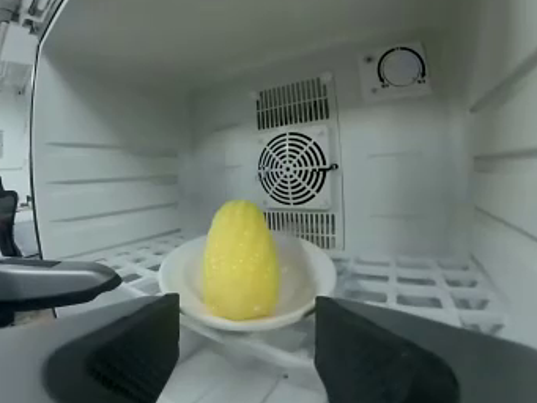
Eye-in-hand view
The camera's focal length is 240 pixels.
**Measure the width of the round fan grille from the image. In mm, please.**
79 mm

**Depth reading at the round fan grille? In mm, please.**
255 mm

